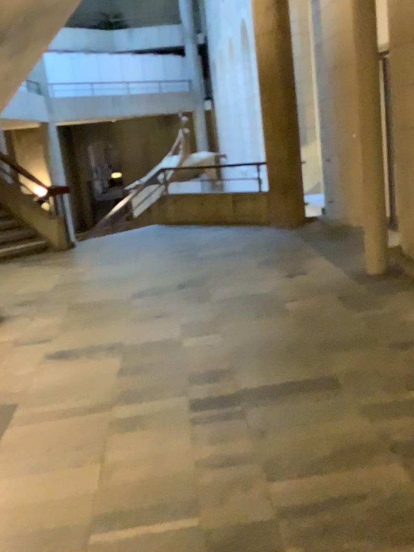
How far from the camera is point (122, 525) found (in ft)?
9.67

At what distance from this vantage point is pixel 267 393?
4166 mm

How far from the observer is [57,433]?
156 inches

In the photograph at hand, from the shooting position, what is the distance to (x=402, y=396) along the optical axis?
12.8 ft

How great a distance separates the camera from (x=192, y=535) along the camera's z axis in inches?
111

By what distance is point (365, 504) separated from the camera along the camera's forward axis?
2.86 m

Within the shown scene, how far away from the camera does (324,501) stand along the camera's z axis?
9.60ft

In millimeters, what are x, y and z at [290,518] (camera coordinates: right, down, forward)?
(337, 975, 2835)

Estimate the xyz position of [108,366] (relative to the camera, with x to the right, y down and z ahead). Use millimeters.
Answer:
(-687, 633, 4995)

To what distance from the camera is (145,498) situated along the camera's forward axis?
10.3 ft

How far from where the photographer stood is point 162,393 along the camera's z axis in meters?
4.38
